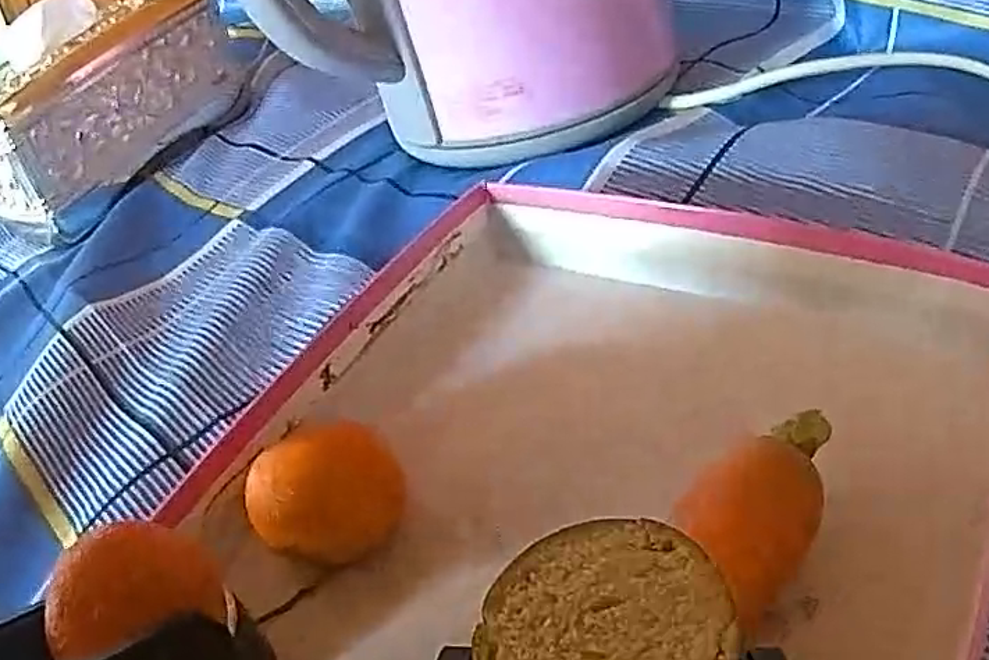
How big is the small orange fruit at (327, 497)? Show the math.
Real span ≈ 3.5 cm
Opposite edges: (286, 436), (365, 555)
Span in pixels = √((365 − 286)² + (555 − 436)²) = 143 px
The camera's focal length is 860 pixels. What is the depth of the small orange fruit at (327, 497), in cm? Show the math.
Distance from the camera = focal length × real span ÷ span in pixels = 860 × 3.5 ÷ 143 = 21.0 cm
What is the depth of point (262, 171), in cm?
41.0
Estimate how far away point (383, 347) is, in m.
0.255
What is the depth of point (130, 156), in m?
0.426
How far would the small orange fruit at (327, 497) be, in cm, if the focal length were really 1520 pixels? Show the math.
Distance from the camera = focal length × real span ÷ span in pixels = 1520 × 3.5 ÷ 143 = 37.2 cm
